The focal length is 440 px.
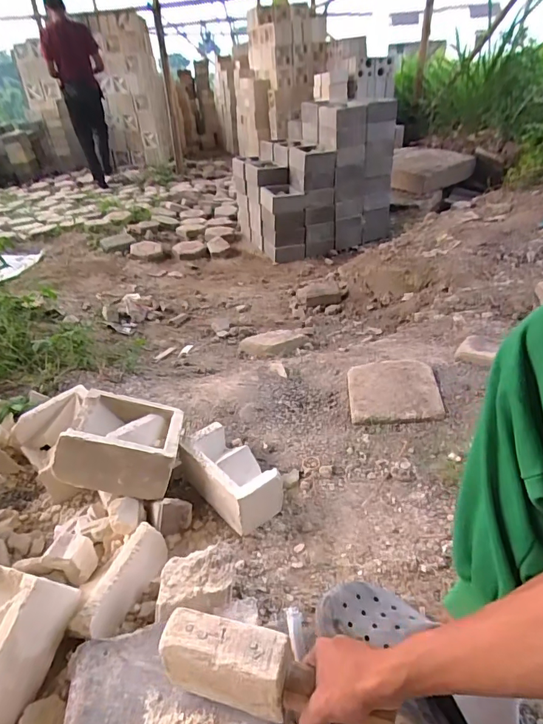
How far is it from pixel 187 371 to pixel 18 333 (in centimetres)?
52.6

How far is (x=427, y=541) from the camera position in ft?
2.407

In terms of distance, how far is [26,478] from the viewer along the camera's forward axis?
936 millimetres

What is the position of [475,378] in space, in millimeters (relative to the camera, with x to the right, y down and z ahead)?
(486, 40, 1040)

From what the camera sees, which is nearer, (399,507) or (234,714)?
(234,714)

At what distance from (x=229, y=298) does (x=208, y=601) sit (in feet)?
5.616

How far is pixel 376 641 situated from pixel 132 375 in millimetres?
941

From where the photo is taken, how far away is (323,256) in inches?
106.95

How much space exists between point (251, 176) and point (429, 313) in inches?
55.25

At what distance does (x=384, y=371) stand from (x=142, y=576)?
674 mm

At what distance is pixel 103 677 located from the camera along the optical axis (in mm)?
547

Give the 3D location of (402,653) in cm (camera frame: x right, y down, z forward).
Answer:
(11.9, 26.4, 39.6)

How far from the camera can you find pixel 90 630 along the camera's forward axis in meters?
0.601

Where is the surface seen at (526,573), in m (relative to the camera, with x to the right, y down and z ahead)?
(0.244, 0.202, 0.418)

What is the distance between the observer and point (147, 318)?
2000 mm

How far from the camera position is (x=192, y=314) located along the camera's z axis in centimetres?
204.8

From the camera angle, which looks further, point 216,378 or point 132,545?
point 216,378

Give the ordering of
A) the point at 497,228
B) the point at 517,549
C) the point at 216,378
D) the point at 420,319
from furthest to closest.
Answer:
1. the point at 497,228
2. the point at 420,319
3. the point at 216,378
4. the point at 517,549

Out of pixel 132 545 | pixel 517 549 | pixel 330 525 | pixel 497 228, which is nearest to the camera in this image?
pixel 517 549

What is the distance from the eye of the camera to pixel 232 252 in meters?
2.610

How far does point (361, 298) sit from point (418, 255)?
31.5 centimetres

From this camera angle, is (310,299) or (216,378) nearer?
(216,378)

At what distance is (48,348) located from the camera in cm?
128.4
